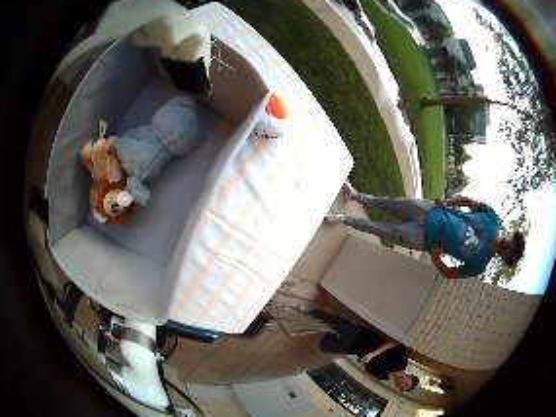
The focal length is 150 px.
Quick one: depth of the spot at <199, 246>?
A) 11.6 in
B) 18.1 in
A)
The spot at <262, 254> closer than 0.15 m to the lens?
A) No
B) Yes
A)
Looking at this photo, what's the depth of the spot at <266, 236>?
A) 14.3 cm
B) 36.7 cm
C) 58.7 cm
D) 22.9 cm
B)
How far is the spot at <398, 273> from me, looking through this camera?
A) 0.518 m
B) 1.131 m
B)
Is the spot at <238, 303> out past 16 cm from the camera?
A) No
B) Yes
B)
